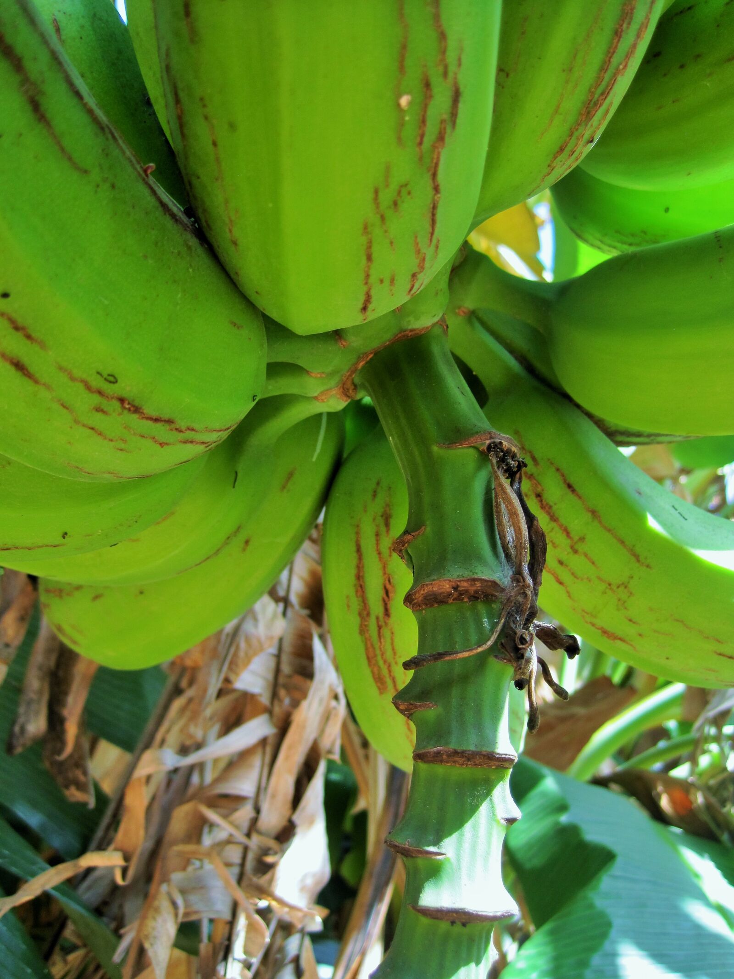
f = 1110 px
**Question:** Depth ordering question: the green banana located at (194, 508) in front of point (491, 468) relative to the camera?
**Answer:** no

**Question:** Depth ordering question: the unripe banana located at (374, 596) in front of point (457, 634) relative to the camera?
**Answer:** no

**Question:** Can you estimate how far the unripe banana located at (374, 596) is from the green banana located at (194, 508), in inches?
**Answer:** approx. 3.3 inches

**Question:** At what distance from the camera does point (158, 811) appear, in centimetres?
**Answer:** approx. 59.1 centimetres

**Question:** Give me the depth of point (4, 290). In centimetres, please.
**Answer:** approx. 30.6 centimetres

